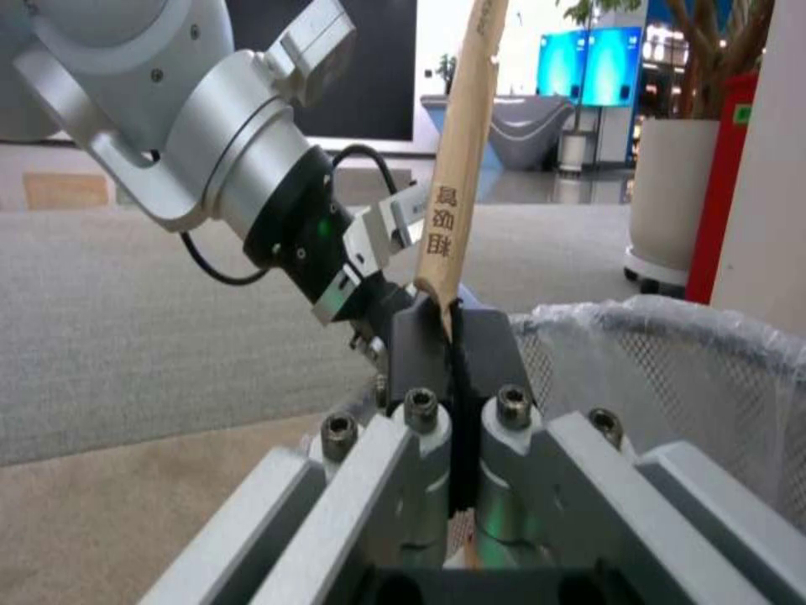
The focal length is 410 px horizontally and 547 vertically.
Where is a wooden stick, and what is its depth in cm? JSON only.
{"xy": [449, 215], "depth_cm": 12.1}
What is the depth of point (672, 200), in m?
1.489
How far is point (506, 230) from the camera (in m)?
2.607
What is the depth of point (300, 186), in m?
0.227
